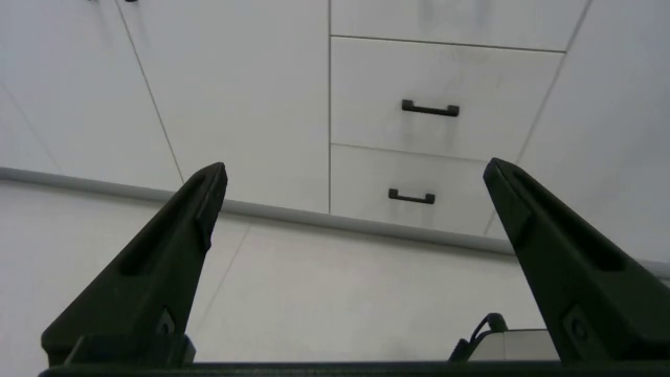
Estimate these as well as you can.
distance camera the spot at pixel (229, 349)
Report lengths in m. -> 0.706 m
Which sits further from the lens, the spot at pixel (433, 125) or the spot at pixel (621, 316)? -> the spot at pixel (433, 125)
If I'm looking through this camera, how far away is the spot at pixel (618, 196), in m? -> 0.672 m
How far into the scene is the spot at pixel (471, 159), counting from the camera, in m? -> 0.667 m
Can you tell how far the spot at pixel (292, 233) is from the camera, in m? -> 0.911 m
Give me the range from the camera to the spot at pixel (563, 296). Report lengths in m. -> 0.088 m
